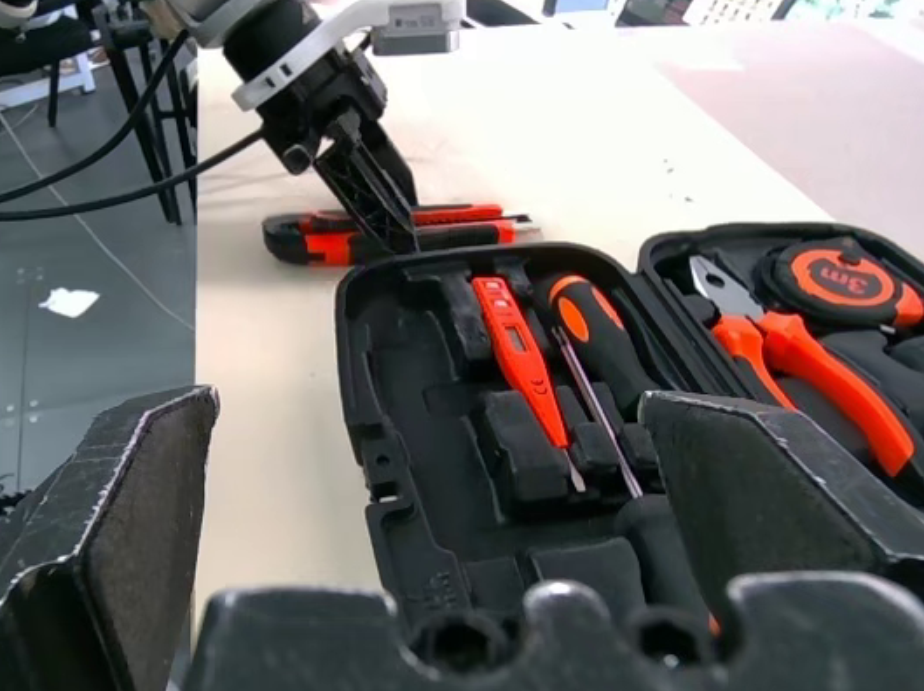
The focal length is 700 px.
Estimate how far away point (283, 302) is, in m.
0.350
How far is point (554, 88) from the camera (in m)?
0.563
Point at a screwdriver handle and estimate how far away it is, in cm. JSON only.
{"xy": [580, 309], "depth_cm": 31.0}
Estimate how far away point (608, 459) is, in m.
0.249
